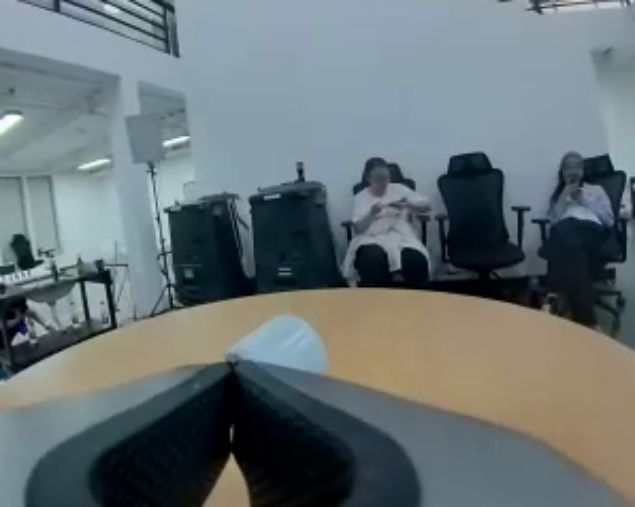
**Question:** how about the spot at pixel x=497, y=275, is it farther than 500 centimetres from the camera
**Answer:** No

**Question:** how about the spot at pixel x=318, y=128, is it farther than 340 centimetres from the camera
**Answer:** No

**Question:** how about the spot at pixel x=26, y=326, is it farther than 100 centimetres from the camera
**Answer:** Yes

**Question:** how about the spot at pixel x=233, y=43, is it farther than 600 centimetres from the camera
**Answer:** No

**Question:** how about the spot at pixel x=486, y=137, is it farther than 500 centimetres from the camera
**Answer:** No

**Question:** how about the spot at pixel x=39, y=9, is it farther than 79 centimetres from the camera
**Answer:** Yes

